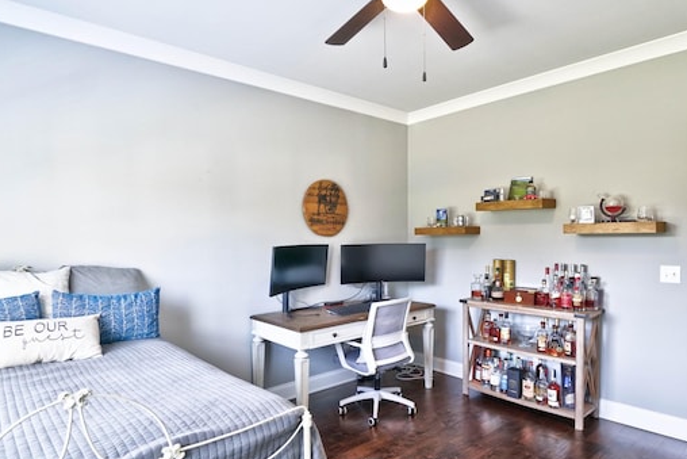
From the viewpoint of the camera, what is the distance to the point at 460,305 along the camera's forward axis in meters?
3.99

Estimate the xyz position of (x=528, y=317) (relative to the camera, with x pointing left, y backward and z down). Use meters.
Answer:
(-1.49, -3.43, 0.71)

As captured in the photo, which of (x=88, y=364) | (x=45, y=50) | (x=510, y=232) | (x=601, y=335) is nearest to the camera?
(x=88, y=364)

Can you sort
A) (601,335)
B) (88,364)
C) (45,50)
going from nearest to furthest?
(88,364), (45,50), (601,335)

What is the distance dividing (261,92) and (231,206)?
924mm

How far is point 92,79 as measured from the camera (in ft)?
8.93

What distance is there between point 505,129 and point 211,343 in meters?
2.90

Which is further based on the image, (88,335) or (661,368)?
(661,368)

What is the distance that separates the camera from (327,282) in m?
3.80

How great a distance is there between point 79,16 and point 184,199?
118 centimetres

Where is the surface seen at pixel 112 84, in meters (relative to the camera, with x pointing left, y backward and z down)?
(1.42, -2.79, -0.89)

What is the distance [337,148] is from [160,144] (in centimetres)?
151

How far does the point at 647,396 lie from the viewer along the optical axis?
2.83 metres

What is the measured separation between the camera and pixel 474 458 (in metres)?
2.49

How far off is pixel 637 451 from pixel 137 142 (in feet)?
12.0

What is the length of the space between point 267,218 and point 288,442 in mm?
2213

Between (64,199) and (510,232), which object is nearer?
(64,199)

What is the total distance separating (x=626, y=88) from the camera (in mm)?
2970

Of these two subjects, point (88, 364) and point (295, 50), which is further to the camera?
point (295, 50)

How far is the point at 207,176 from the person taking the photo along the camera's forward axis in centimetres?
316

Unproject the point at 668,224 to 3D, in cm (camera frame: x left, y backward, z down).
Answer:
(-213, -277, -3)

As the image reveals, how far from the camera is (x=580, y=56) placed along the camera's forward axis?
3043 millimetres

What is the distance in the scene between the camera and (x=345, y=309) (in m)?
3.38
